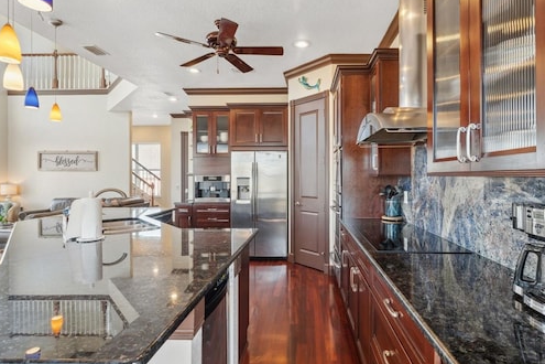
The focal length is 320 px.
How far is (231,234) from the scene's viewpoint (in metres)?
2.21

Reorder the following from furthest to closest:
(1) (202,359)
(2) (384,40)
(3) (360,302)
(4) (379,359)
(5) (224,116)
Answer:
(5) (224,116), (2) (384,40), (3) (360,302), (4) (379,359), (1) (202,359)

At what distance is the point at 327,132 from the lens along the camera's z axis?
14.5 ft

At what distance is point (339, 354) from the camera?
240 cm

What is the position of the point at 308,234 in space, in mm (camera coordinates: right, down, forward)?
(548, 763, 4676)

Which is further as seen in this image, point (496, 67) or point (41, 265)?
point (41, 265)

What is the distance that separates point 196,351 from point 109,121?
8085 mm

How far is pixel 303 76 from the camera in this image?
15.6 ft

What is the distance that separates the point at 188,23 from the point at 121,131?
5383mm

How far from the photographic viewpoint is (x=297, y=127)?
4852 millimetres

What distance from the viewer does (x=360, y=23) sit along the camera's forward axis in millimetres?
3296

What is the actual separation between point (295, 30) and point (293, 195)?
7.81 feet

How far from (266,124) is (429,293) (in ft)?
14.9

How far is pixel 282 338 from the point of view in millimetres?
2675

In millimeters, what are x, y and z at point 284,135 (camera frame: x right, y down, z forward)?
(221, -784, 5343)

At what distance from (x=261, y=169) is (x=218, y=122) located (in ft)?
4.65

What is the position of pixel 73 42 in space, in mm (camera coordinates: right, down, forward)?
(-2432, -1719, 4139)

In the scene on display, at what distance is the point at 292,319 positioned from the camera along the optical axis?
3.02 m

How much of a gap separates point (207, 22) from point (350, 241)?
8.77 feet

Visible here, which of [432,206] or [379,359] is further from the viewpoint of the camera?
[432,206]

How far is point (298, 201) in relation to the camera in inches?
190

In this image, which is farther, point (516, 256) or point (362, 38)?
point (362, 38)

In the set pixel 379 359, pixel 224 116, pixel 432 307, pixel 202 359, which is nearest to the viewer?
pixel 432 307
